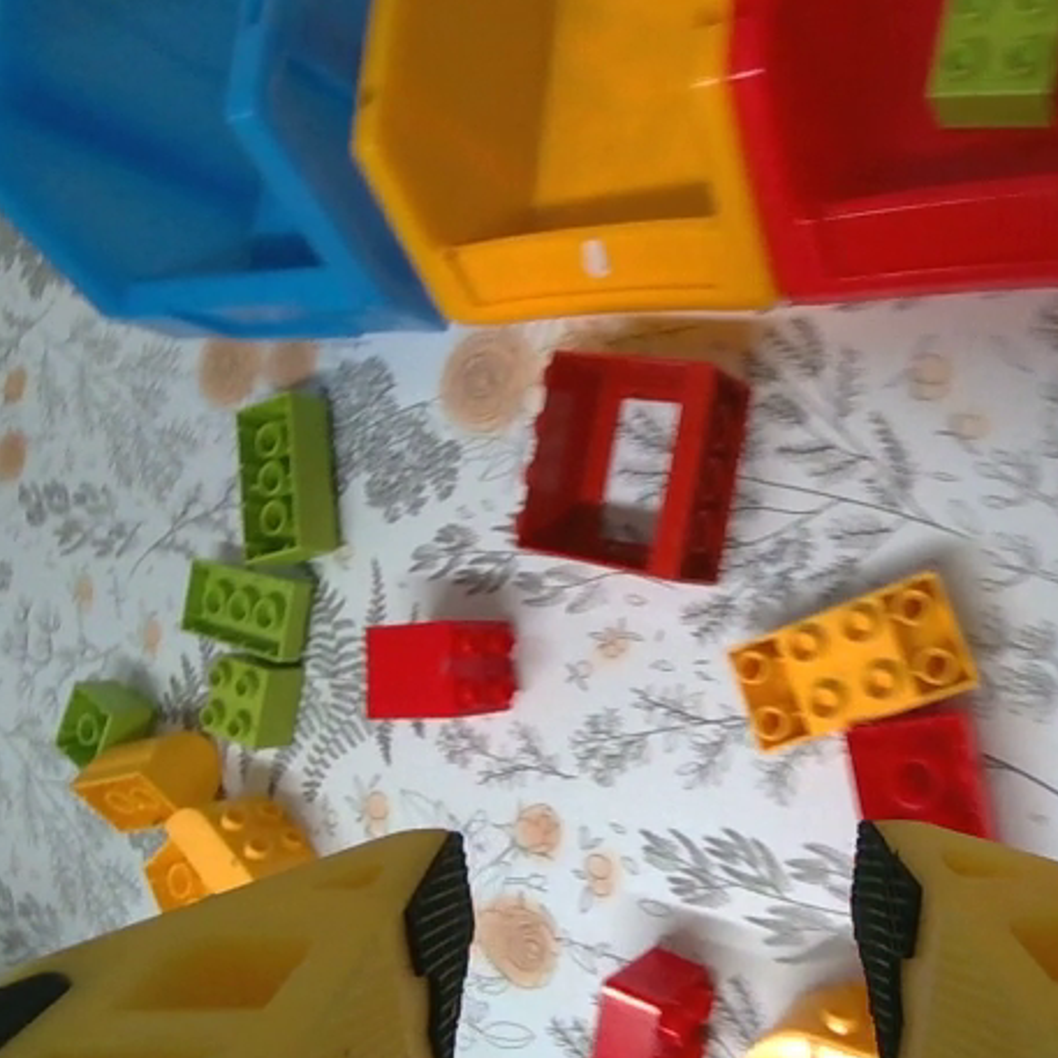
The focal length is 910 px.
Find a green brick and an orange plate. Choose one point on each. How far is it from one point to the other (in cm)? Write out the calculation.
Green brick: at (1003, 42), depth ≈ 23.9 cm
Orange plate: at (855, 658), depth ≈ 24.4 cm
Offset in the image plane ≈ 16.9 cm
Depth offset = 24.4 - 23.9 = 0.5 cm
Distance = √(offset in the image plane² + depth offset²) = √(16.9² + 0.5²) = 16.9 cm
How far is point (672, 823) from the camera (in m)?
0.285
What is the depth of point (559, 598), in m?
0.313
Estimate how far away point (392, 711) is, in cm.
30.1
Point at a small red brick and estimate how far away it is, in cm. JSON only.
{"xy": [656, 1015], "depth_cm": 24.8}
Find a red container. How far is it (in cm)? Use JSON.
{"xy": [1015, 211], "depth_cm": 21.4}
